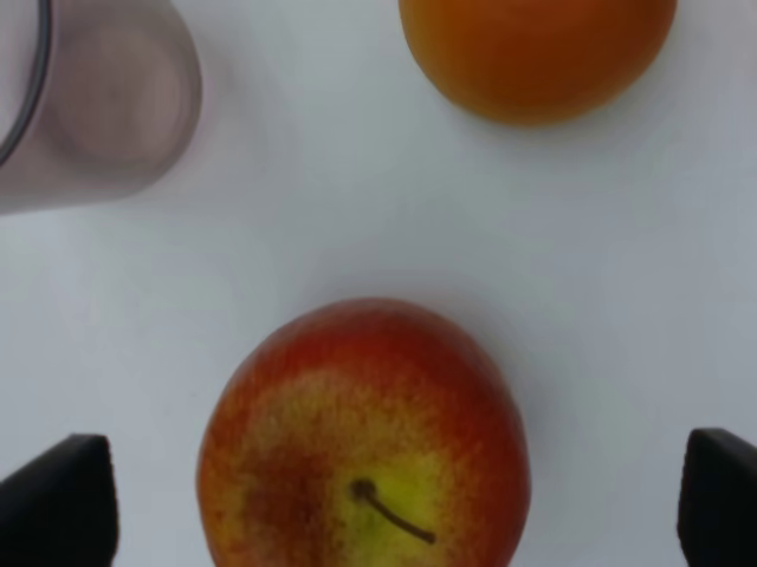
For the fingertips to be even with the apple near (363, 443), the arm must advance 2.5 centimeters.
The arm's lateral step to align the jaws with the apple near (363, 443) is 0.7 centimeters to the left.
